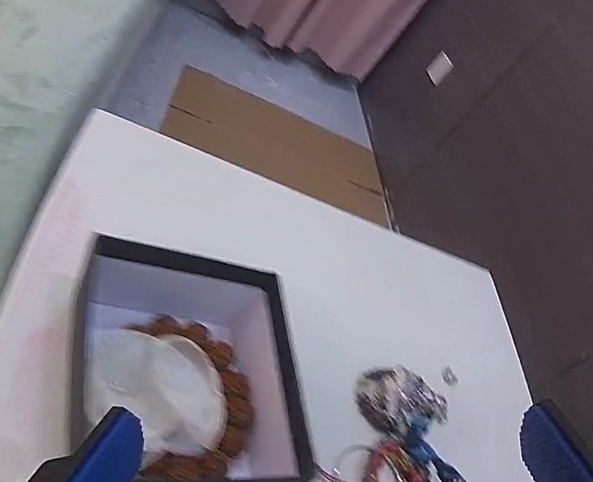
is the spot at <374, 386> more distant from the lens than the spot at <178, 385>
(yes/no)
yes
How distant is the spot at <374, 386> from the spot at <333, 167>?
1.14 m
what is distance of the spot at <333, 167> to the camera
1.42 m
